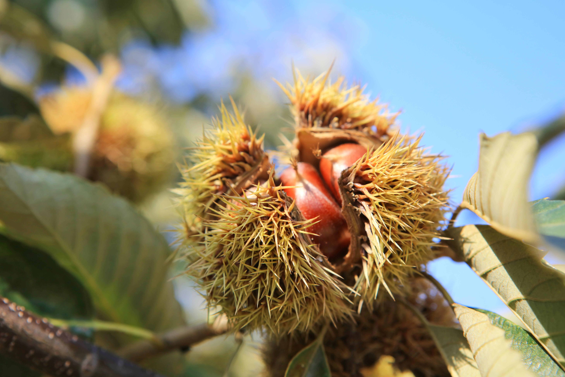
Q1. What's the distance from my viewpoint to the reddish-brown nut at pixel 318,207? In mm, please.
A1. 163

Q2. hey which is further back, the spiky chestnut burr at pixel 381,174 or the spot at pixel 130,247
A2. spot at pixel 130,247

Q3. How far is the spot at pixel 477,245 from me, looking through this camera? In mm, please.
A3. 160

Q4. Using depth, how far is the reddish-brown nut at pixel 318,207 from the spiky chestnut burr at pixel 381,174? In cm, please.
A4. 2.1

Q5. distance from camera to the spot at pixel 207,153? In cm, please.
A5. 17.9

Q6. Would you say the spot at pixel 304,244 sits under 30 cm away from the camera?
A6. yep

